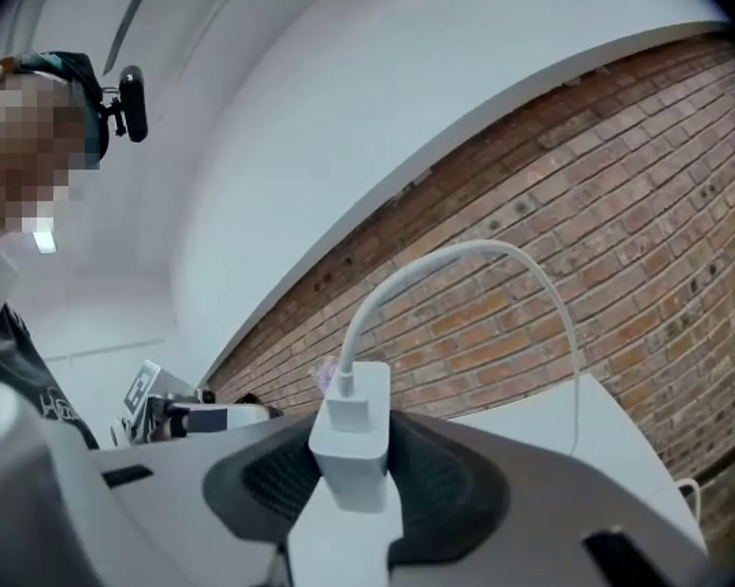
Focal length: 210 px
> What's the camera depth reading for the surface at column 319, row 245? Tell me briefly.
It's roughly 681 millimetres from the lens.
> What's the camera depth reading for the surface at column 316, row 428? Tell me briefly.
It's roughly 84 millimetres from the lens.
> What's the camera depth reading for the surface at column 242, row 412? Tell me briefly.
It's roughly 134 millimetres from the lens.
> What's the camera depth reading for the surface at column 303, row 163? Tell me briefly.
It's roughly 672 millimetres from the lens.
